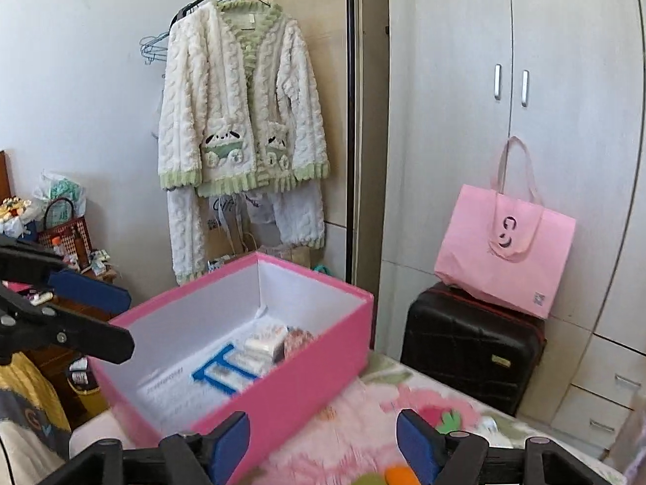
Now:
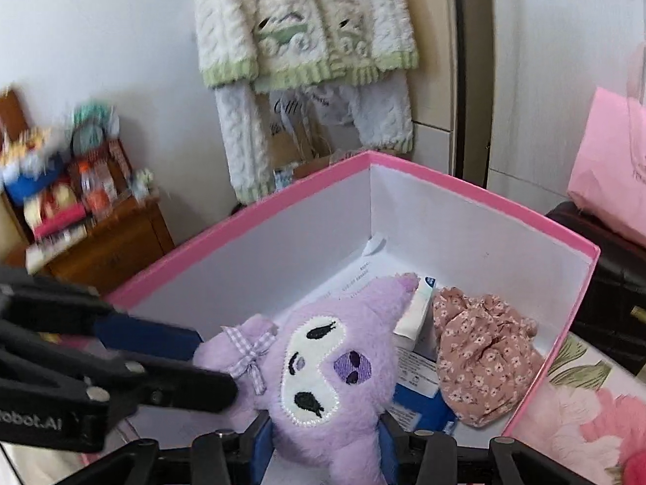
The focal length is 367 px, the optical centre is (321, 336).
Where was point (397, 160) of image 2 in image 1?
[274, 258]
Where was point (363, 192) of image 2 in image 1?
[253, 277]
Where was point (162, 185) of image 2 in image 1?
[116, 266]
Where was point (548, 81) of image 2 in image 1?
[426, 184]
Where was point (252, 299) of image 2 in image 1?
[185, 334]
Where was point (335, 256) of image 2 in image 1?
[235, 316]
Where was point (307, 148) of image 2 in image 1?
[237, 243]
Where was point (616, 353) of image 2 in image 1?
[483, 396]
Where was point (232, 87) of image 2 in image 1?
[181, 190]
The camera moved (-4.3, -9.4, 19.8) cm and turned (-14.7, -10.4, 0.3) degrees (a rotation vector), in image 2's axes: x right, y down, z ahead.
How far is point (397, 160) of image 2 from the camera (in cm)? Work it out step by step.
Match in image 1: (274, 258)
Lens distortion: too large to triangulate
Depth by eye ≈ 26.2 cm
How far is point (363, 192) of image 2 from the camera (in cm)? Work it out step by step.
Match in image 1: (253, 277)
Lens distortion: too large to triangulate
Depth by eye ≈ 29.8 cm
